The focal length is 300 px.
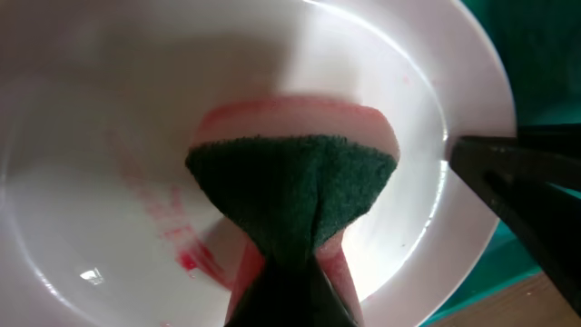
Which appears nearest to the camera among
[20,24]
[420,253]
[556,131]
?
[20,24]

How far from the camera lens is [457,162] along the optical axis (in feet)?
0.376

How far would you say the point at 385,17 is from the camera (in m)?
0.089

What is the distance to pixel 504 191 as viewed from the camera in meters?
0.101

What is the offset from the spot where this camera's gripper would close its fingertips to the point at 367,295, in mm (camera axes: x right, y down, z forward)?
(40, 34, 56)

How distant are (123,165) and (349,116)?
7.5cm

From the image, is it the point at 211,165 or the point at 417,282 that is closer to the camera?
the point at 211,165

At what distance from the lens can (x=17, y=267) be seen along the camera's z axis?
0.098m

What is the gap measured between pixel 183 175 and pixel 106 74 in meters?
0.037

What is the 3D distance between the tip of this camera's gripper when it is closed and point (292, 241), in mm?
26

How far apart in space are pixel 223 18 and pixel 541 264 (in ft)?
0.414

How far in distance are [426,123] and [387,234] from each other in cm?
5.3

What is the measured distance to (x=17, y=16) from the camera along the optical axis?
2.79 inches

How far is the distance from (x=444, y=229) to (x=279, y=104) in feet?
0.326

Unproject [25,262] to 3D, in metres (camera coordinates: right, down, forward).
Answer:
(-0.089, 0.033, 0.098)

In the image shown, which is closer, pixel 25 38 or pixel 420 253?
pixel 25 38

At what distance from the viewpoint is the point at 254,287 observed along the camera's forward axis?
7.0 cm

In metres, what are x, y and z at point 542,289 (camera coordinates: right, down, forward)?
(0.174, 0.087, 0.202)

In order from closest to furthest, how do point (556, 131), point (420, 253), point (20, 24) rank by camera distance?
1. point (20, 24)
2. point (556, 131)
3. point (420, 253)

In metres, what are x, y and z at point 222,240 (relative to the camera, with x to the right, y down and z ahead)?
(-0.027, 0.030, 0.116)

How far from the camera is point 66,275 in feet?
0.346

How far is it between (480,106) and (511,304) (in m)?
0.176

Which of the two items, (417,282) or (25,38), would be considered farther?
(417,282)

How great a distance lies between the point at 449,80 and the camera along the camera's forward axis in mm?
103

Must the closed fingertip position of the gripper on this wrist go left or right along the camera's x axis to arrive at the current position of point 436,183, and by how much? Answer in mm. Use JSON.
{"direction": "right", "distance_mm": 63}

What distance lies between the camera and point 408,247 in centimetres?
14.2

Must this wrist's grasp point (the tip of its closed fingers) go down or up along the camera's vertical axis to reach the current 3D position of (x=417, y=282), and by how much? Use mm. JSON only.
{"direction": "down", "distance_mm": 25}
